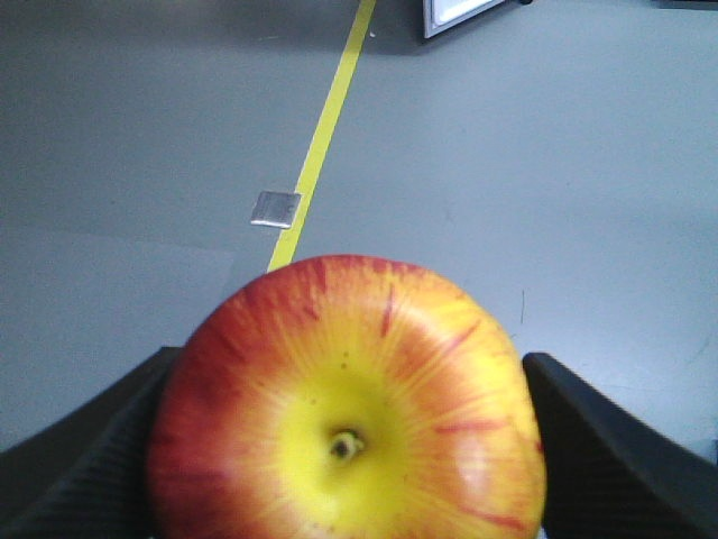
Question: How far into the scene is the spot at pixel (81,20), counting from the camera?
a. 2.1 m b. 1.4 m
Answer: a

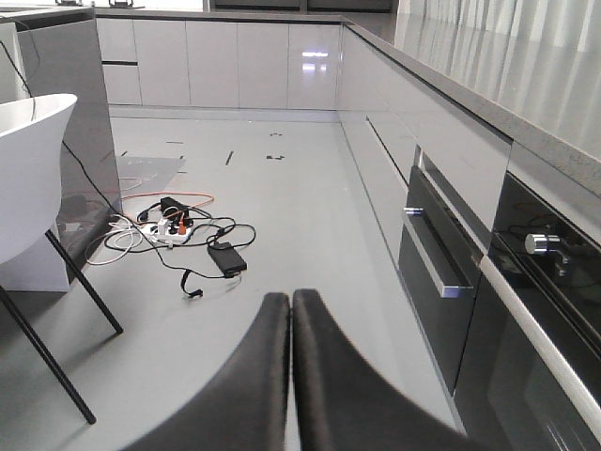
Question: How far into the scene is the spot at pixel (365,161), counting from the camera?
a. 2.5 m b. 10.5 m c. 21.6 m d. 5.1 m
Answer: a

